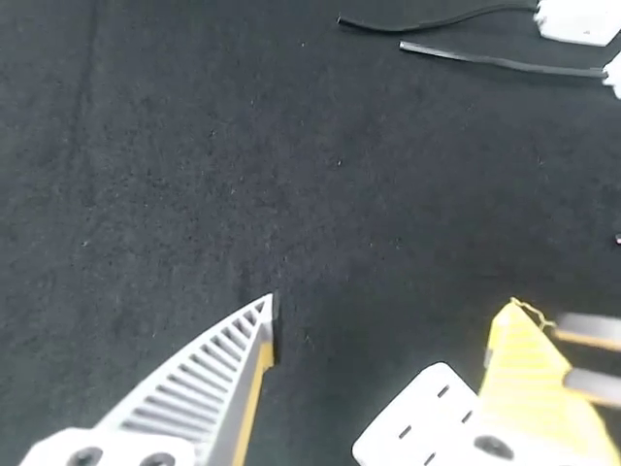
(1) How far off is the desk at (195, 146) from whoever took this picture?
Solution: Its depth is about 9.2in.
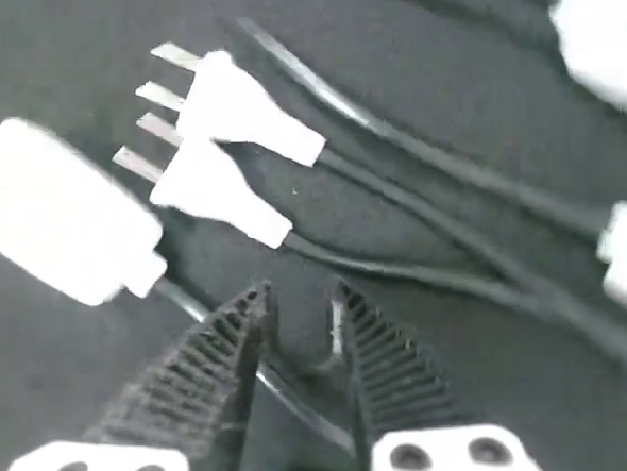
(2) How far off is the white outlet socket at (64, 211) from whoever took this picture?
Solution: Its depth is about 5.2in.
